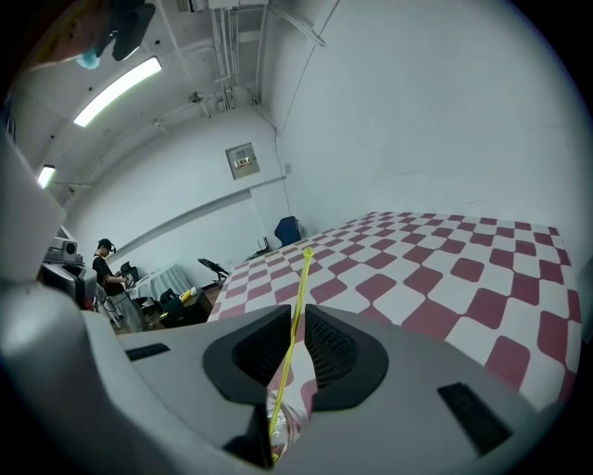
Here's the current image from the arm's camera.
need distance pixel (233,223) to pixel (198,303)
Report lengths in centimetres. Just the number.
157.2

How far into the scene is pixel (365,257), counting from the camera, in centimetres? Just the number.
41.2

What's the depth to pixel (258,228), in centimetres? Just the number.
249.2

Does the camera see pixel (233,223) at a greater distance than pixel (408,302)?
Yes.

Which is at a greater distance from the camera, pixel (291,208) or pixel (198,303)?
pixel (291,208)

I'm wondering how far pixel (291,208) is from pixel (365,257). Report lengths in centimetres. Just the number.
218.4

